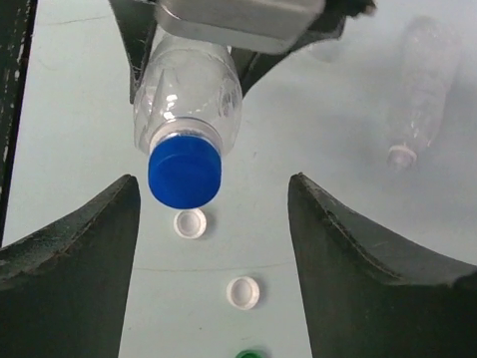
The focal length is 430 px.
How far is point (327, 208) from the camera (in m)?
0.108
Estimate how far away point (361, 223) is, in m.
0.099
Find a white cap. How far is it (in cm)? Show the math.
Pixel: (243, 290)
Endpoints: (242, 276), (242, 309)
Apparent size = 309 − 276 = 33 px
Actual size ≈ 3.1 cm
Depth = focal length × actual size ÷ apparent size = 430 × 3.1 ÷ 33 = 40.4 cm
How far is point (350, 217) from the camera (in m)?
0.103
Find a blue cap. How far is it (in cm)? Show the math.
Pixel: (185, 162)
Endpoints: (148, 172), (221, 172)
Apparent size = 221 − 148 = 73 px
Actual size ≈ 2.8 cm
Depth = focal length × actual size ÷ apparent size = 430 × 2.8 ÷ 73 = 16.5 cm
